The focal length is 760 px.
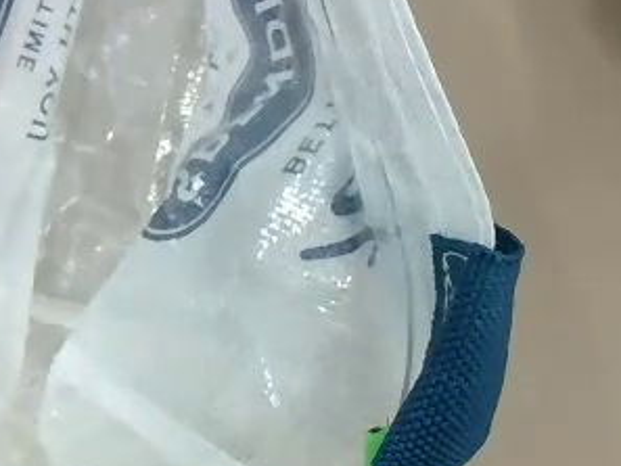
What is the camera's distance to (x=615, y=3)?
13.86 inches

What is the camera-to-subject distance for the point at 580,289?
347mm

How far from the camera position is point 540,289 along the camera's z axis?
0.347 metres

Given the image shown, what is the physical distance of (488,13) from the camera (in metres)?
0.352

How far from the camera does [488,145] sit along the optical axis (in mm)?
350

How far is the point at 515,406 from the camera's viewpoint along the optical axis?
34.5cm

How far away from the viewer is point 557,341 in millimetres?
346

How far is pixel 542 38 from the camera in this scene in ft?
1.154

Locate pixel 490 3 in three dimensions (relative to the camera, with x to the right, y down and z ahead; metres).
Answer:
(0.087, -0.114, 0.353)

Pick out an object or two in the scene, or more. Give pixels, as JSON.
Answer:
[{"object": "navy strap", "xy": [456, 364]}]
